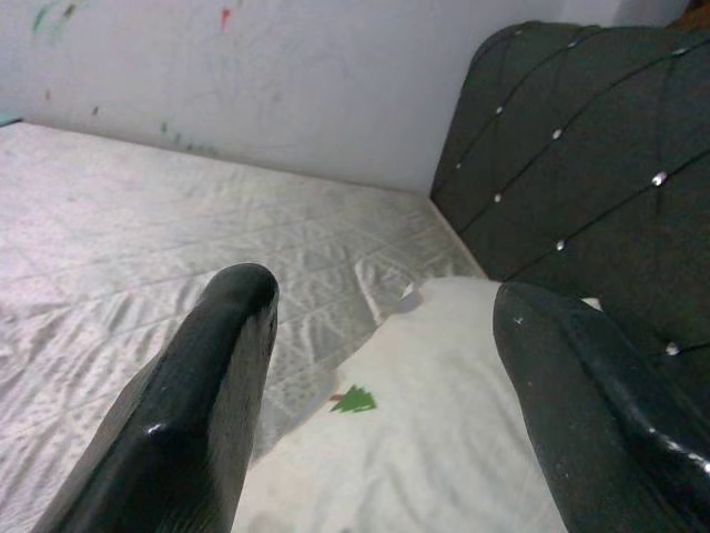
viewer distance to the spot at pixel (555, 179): 0.874 m
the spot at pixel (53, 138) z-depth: 1.204 m
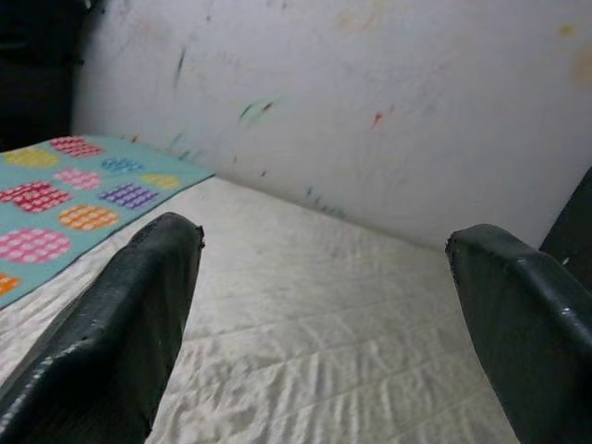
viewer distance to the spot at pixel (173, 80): 1.376 m
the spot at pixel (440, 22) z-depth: 1.174 m
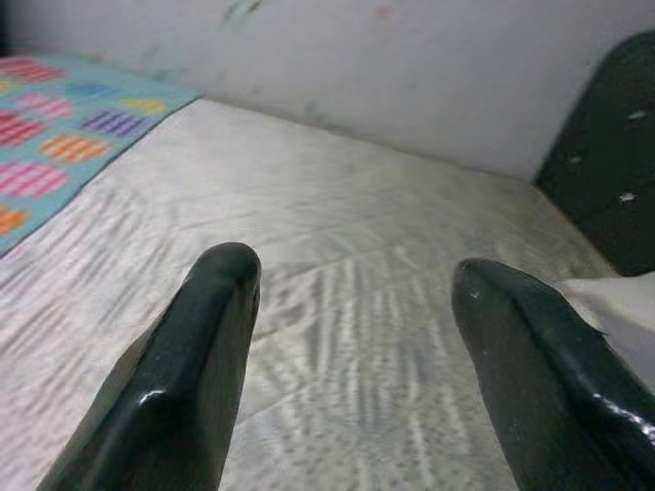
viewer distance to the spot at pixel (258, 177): 1.001 m
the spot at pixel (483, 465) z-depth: 0.512 m
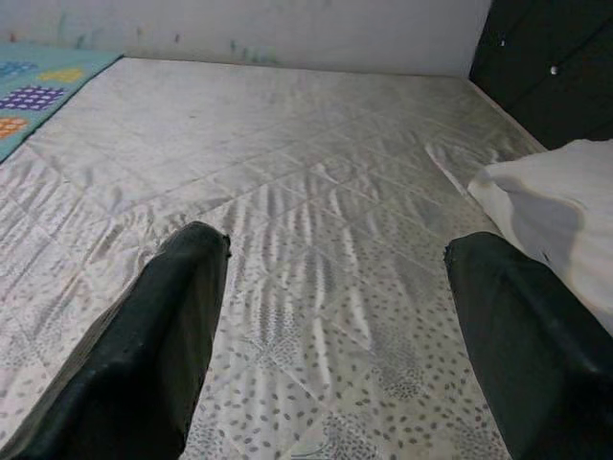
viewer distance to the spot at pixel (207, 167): 0.823 m
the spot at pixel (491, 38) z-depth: 1.253 m
